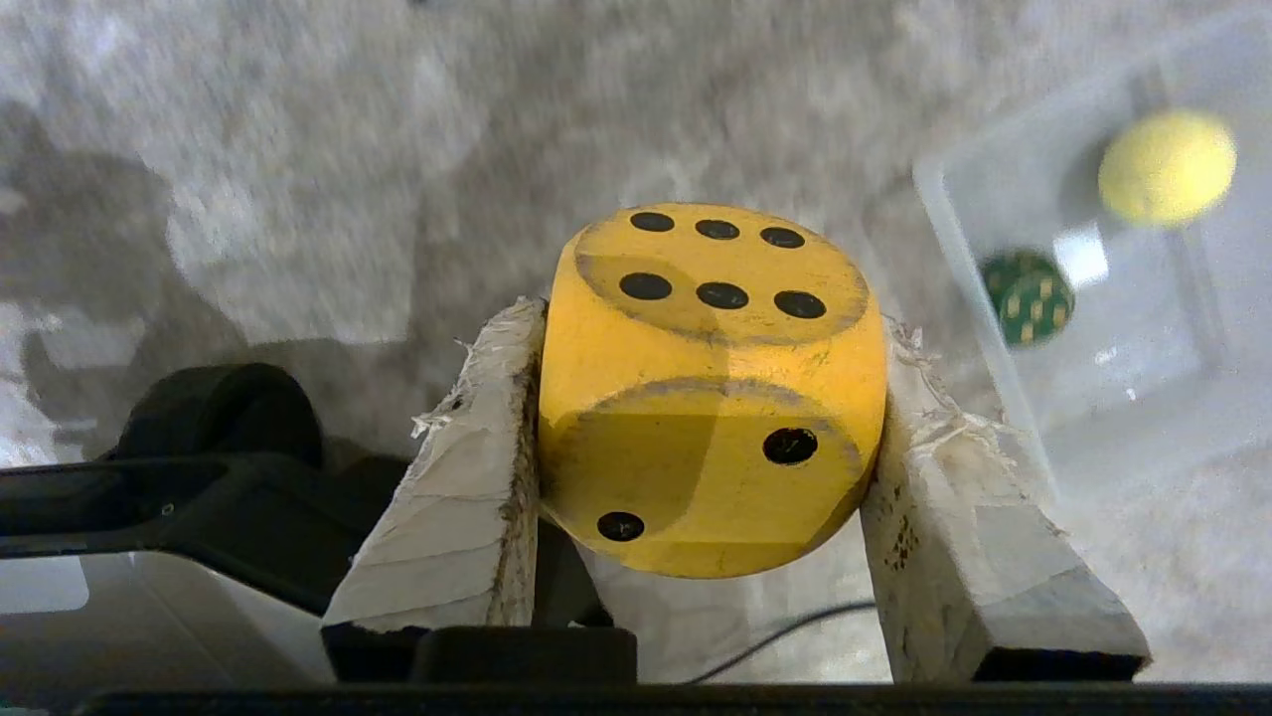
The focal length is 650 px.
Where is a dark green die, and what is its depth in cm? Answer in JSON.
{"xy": [1026, 296], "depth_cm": 40.8}
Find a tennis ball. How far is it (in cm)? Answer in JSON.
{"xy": [1166, 165], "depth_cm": 37.2}
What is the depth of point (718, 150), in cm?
43.0
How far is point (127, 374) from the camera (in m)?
0.52
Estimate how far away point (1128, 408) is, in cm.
49.1
